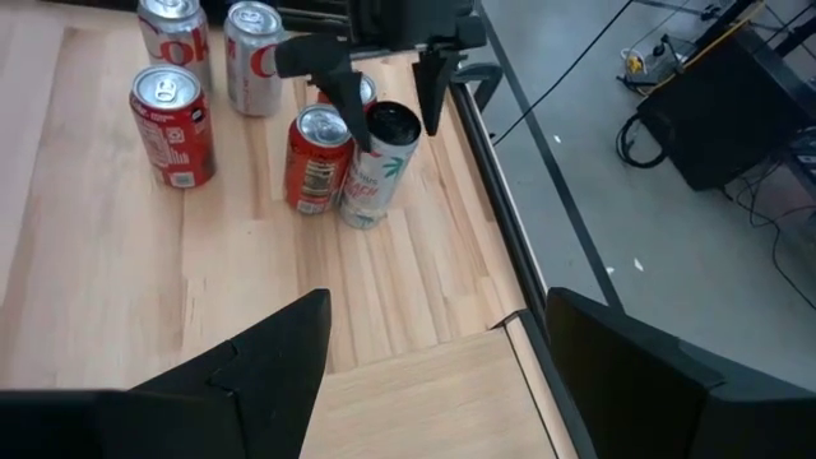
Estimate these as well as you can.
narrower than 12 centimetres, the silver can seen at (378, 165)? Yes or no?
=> yes
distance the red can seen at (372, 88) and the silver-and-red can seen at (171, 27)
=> approx. 21.2 centimetres
